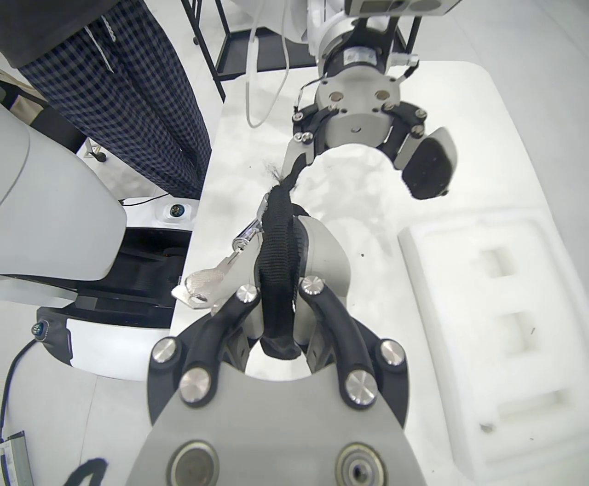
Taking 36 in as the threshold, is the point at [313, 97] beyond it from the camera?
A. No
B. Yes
A. No
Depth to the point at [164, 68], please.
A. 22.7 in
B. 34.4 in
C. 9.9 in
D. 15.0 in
A. 22.7 in
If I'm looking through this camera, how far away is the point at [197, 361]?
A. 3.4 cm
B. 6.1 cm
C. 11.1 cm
B. 6.1 cm
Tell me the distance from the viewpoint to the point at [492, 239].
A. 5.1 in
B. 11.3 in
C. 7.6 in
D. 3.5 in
B. 11.3 in
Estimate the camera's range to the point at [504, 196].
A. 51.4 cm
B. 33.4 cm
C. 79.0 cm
B. 33.4 cm
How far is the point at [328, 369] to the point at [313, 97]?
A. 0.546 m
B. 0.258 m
A. 0.546 m
